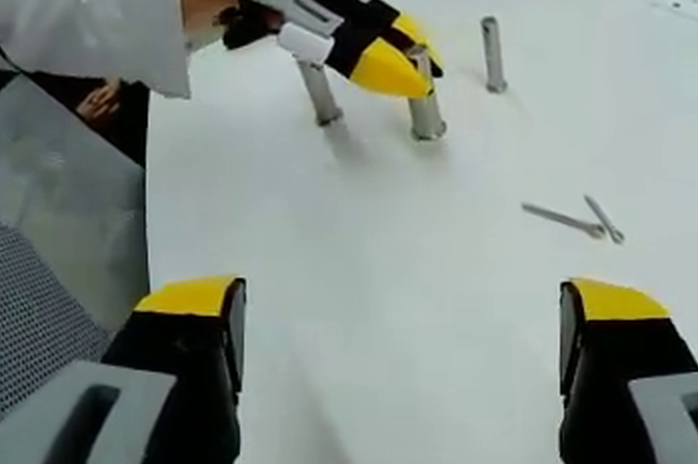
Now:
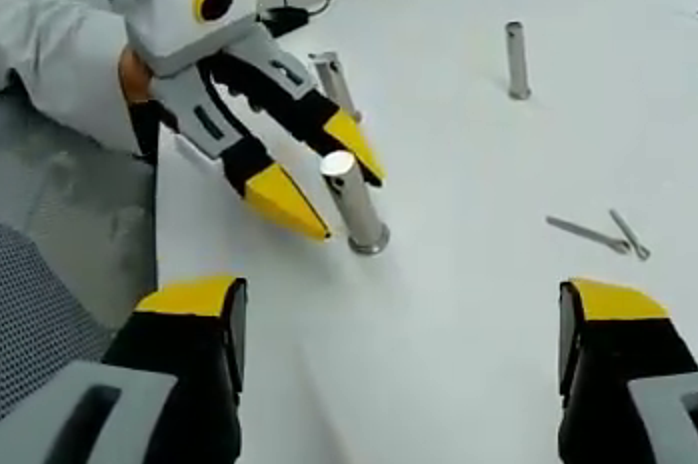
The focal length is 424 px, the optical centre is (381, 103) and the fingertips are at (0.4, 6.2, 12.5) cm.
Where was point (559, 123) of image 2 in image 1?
[536, 114]
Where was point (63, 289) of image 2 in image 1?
[61, 289]
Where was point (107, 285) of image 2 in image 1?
[100, 286]
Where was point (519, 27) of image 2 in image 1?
[493, 22]
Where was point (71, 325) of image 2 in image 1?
[69, 325]
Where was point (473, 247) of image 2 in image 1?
[454, 236]
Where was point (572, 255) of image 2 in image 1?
[547, 241]
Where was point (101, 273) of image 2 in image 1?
[94, 274]
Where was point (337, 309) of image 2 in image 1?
[327, 300]
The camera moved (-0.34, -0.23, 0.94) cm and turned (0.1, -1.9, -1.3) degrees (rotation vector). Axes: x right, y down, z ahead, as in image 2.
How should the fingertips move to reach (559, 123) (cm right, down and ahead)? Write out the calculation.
Same point in image 1: (536, 114)
Lens distortion: small
Without the rotation = (536, 114) rotated by (-0.1, 1.9, 1.3) degrees = (552, 119)
Shift in x = 552 - 559 = -7 px, too small to triangulate
Estimated depth ~ 29.7 cm
Right of the camera ~ 13.2 cm
Down from the camera ~ 1.5 cm
From the fingertips = (right, down, depth) - fingertips = (13.2, 1.5, 29.7) - (0.4, 6.2, 12.5) = (12.8, -4.7, 17.2) cm
Between the fingers? no
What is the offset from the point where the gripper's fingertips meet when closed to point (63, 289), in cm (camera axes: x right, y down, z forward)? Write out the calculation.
Same point in image 1: (61, 289)
Lens distortion: too large to triangulate
Estimated depth ~ 20.0 cm
Right of the camera ~ -21.1 cm
Down from the camera ~ 12.3 cm
From the fingertips = (right, down, depth) - fingertips = (-21.1, 12.3, 20.0) - (0.4, 6.2, 12.5) = (-21.5, 6.1, 7.5) cm
Between the fingers? no
